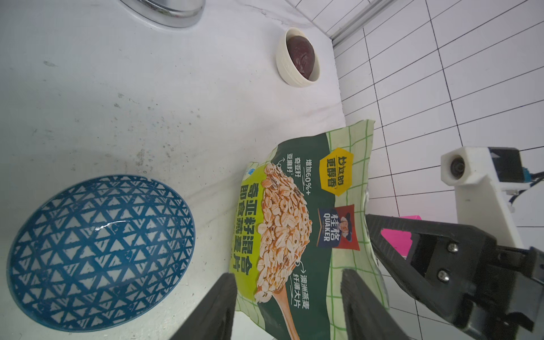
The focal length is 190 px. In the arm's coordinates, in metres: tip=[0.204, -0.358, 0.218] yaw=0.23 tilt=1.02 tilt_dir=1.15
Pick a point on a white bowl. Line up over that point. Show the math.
White bowl: at (289, 73)
Going straight down, the gripper lands at: (180, 252)
Gap right in the picture ≈ 0.167 m
Gap up in the picture ≈ 0.306 m
Picture right, in the arm's axes = (cos(yaw), sin(yaw)) = (cos(0.23), sin(0.23)) = (0.974, 0.228)
Picture up, in the arm's axes = (-sin(yaw), cos(yaw)) = (-0.228, 0.974)
Move = gap right · picture right + gap up · picture up = 0.167 · (0.974, 0.228) + 0.306 · (-0.228, 0.974) = (0.093, 0.336) m
New position = tip + move = (0.204, -0.358) + (0.093, 0.336) = (0.297, -0.022) m
Distance to move = √(0.093² + 0.336²) = 0.349 m
Already lined up (within 0.02 m)? 0.349 ≥ 0.02, so no
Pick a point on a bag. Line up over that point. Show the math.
Bag: at (301, 233)
Going straight down, the gripper lands at: (180, 252)
Gap right in the picture ≈ 0.095 m
Gap up in the picture ≈ 0.018 m
Picture right, in the arm's axes = (cos(yaw), sin(yaw)) = (cos(0.23), sin(0.23)) = (0.974, 0.228)
Picture up, in the arm's axes = (-sin(yaw), cos(yaw)) = (-0.228, 0.974)
Move = gap right · picture right + gap up · picture up = 0.095 · (0.974, 0.228) + 0.018 · (-0.228, 0.974) = (0.088, 0.039) m
New position = tip + move = (0.204, -0.358) + (0.088, 0.039) = (0.292, -0.319) m
Distance to move = √(0.088² + 0.039²) = 0.096 m
Already lined up (within 0.02 m)? 0.096 ≥ 0.02, so no
